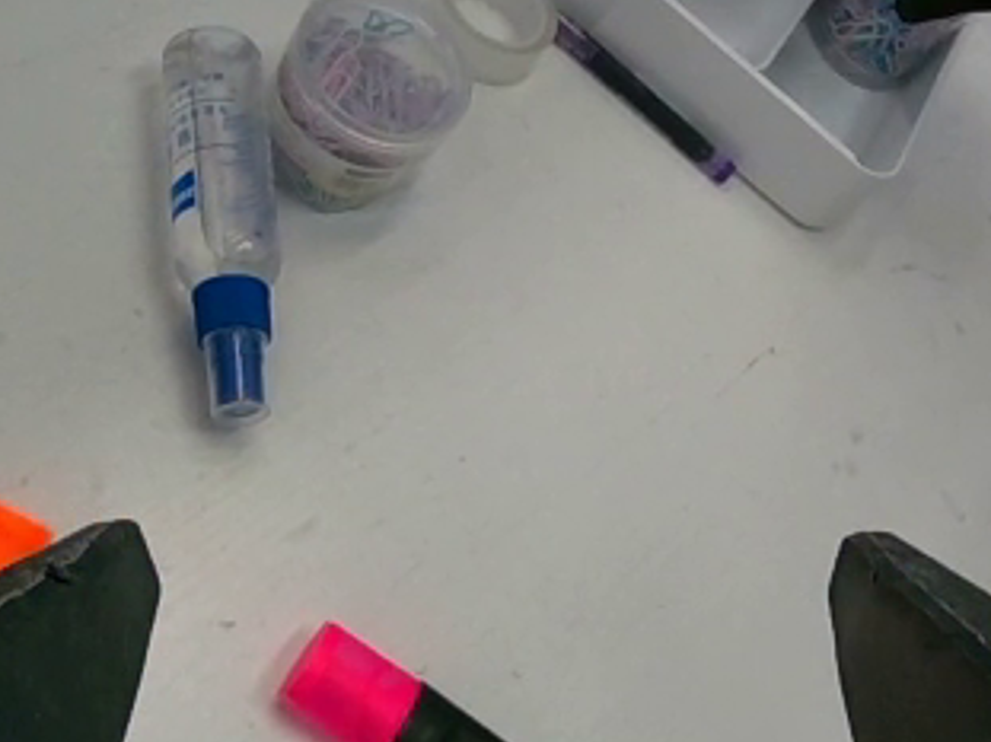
A grasp on the blue-capped bottle requires a jaw opening of about 3.0 cm.
The distance from the blue-capped bottle near (218, 148) to the pink highlighter near (345, 689) is 16.6 cm.
Relative to the camera, the blue-capped bottle sits at a depth of 37.8 cm.
